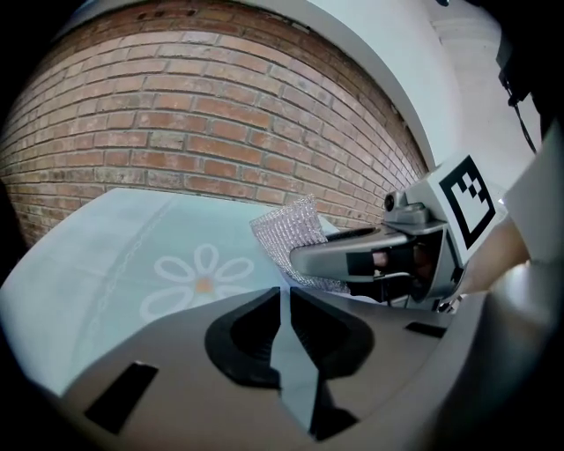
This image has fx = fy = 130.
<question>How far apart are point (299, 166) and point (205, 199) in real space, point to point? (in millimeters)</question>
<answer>I get 337 millimeters.</answer>
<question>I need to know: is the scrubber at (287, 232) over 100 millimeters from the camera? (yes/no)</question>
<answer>yes</answer>
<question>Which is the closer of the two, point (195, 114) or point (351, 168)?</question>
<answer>Point (195, 114), it seems.</answer>
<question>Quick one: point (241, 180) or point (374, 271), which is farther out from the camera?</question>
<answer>The farther one is point (241, 180).</answer>
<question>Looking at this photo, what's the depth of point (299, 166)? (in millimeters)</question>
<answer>It's about 458 millimeters away.</answer>
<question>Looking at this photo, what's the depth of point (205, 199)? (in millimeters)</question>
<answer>Roughly 369 millimeters from the viewpoint.</answer>
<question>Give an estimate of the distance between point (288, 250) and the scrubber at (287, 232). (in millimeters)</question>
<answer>Roughly 19 millimeters.</answer>
